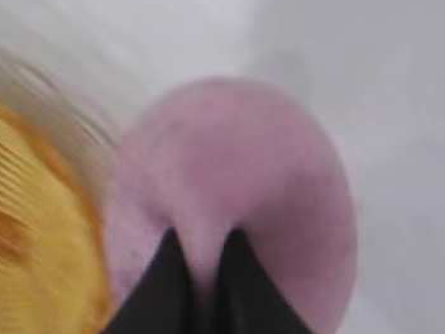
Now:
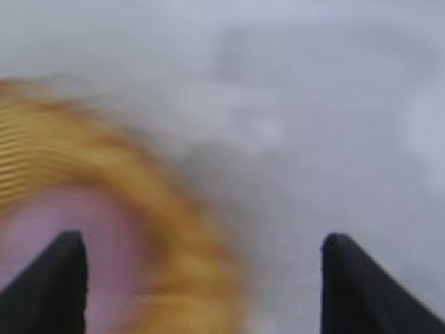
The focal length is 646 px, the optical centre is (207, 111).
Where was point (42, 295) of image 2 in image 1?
on the gripper
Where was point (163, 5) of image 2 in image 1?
out of view
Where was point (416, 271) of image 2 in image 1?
[359, 222]
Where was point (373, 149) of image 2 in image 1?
[316, 102]
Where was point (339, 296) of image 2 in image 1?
on the gripper
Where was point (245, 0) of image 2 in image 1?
out of view
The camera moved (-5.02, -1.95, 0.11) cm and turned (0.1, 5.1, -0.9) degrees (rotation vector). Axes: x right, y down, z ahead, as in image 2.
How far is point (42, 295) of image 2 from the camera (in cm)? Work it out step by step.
Match in image 1: it moves with the camera, so can't triangulate
Depth: about 9.4 cm
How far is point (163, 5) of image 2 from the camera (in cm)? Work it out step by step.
Match in image 1: out of view, so can't triangulate
Depth: about 30.2 cm
